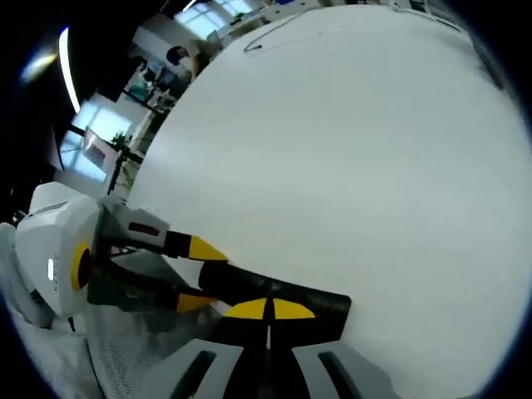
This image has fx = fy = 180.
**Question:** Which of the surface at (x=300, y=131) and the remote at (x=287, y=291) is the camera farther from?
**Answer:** surface at (x=300, y=131)

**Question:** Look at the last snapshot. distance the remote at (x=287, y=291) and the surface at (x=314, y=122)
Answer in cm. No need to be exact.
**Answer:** 18

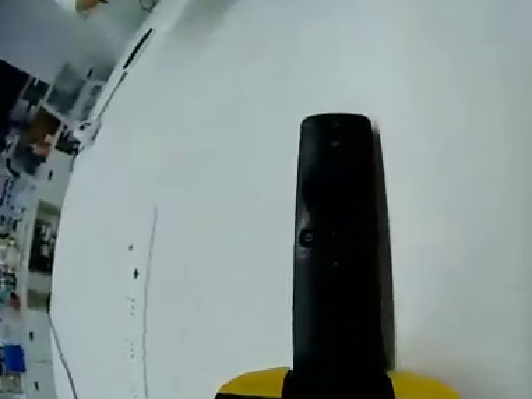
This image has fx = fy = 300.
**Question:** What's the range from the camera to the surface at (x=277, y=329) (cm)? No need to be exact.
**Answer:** 16

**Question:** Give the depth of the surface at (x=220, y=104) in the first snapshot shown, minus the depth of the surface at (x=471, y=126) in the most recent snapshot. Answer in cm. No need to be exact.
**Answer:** 20

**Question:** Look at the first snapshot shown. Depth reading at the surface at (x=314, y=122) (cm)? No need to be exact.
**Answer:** 17

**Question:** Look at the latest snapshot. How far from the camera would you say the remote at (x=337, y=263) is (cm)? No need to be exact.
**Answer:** 12

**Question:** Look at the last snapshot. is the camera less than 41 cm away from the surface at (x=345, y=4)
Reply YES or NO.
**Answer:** YES

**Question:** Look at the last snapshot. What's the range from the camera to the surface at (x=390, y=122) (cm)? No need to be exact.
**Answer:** 15

